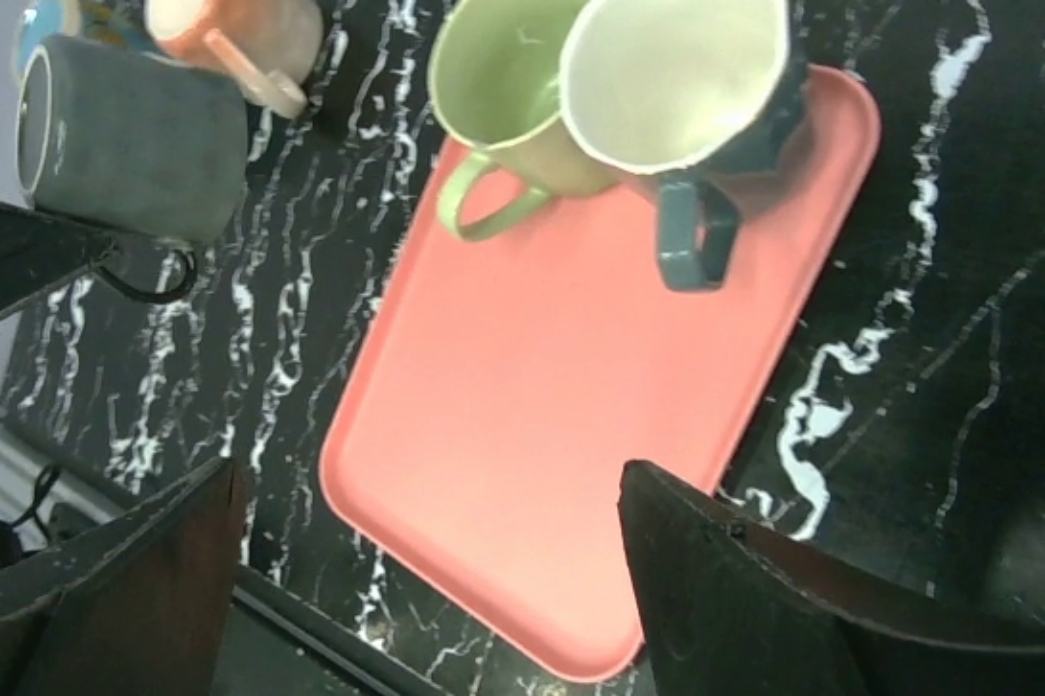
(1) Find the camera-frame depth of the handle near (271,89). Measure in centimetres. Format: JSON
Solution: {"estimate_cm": 51.1}
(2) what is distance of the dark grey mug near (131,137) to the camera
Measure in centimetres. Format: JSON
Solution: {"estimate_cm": 33.5}
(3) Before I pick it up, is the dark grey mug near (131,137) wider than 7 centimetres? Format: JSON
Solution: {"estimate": true}
